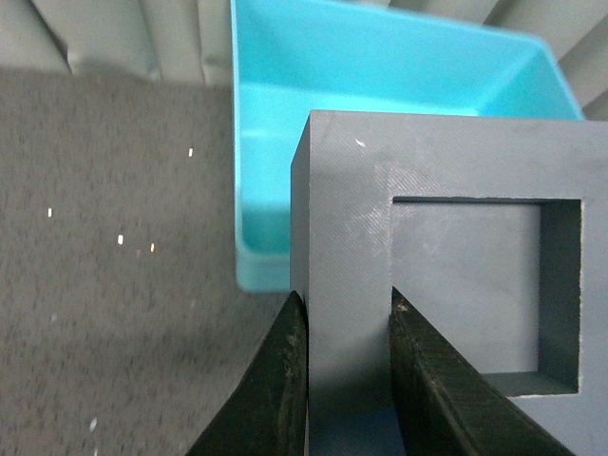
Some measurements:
nearest to cam (the point at 320,394|the point at 112,358) = The point at 320,394
camera-to-point at 202,75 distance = 0.388 m
deeper object, the point at 536,152 vs the point at 94,217 = The point at 94,217
the point at 430,374 distance from viewpoint = 0.068 m
